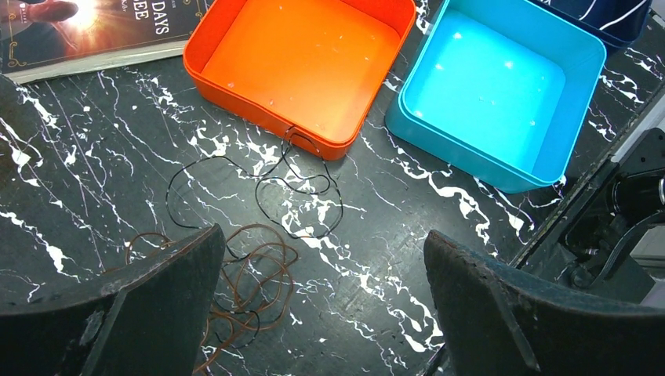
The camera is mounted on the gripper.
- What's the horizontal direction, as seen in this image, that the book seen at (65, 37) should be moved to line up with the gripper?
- right
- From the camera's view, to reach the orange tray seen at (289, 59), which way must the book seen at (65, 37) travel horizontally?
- right
